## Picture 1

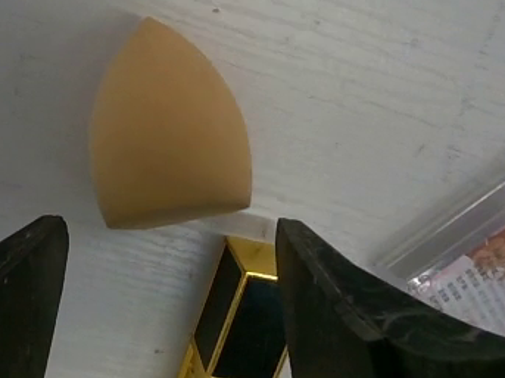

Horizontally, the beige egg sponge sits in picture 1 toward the left.
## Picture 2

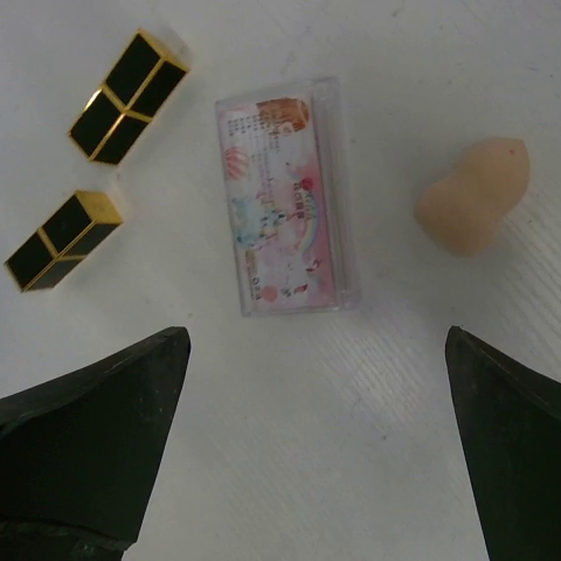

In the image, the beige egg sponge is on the right.
